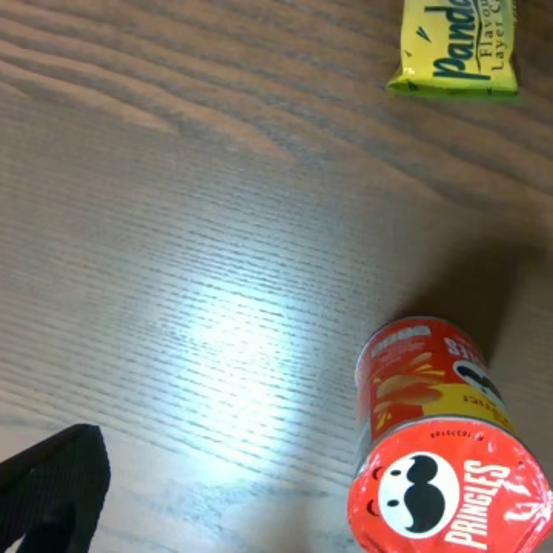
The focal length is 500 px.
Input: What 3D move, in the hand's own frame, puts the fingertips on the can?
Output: right by 0.042 m; down by 0.073 m; forward by 0.053 m
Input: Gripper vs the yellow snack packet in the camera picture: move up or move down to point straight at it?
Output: up
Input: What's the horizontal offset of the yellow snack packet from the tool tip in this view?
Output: right by 0.051 m
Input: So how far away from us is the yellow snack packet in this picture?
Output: 0.202 m
